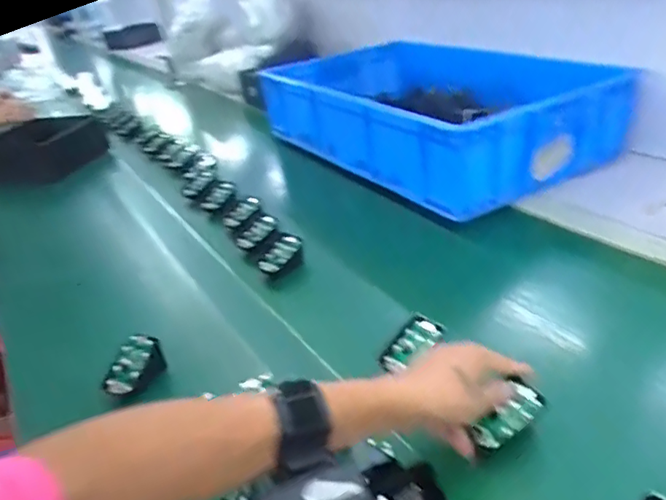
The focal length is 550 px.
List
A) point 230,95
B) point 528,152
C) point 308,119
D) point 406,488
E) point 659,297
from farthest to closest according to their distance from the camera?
point 230,95 → point 308,119 → point 659,297 → point 528,152 → point 406,488

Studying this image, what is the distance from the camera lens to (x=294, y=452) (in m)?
0.35

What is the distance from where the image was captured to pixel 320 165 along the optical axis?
1225mm

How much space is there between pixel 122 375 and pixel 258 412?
0.30 metres

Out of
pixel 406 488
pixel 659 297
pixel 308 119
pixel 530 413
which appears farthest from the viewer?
pixel 308 119

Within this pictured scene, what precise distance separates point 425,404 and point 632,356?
2.465 feet

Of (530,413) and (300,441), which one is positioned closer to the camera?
(300,441)

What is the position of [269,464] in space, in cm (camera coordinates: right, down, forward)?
(-4.0, 13.5, 34.5)

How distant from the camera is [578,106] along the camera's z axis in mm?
881

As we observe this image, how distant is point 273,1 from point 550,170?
1.21 metres

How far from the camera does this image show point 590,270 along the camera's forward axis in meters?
0.93

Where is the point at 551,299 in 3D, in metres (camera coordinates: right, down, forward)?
(0.385, 0.087, 0.971)

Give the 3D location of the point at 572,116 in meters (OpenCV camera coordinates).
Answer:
(0.381, -0.212, 0.875)

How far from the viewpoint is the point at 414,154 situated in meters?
0.84

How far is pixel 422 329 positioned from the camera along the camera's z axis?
56.5 cm

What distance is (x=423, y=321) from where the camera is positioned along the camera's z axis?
0.56 meters

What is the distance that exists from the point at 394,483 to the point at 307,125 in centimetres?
86.1

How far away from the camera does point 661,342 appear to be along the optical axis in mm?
952

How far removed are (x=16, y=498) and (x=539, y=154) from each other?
0.79 meters

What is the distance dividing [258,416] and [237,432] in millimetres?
16

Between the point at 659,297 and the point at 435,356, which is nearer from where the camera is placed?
the point at 435,356

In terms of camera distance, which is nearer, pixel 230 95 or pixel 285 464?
pixel 285 464

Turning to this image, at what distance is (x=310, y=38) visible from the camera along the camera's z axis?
2.08 m
